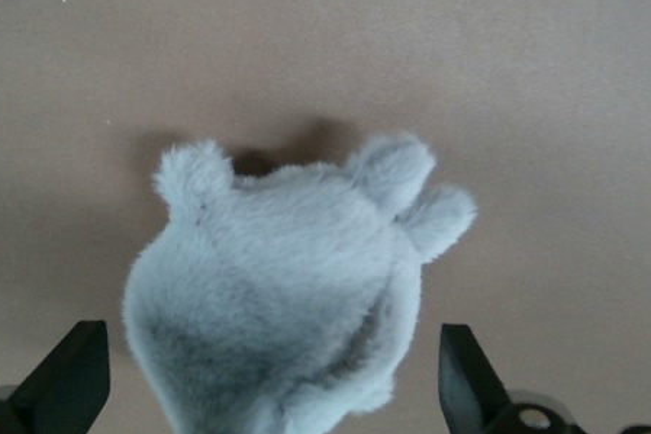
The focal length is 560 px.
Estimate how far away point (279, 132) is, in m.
0.20
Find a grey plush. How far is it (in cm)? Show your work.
Position in the image: (276, 318)
Edge pixels: (124, 317), (419, 306)
Apparent span = √((419 − 124)² + (317 − 306)²) = 295 px
Physical span ≈ 8.2 cm
Depth = focal length × physical span / apparent span = 560 × 8.2 / 295 = 15.6 cm
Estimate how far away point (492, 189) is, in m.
0.22
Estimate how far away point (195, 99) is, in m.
0.19
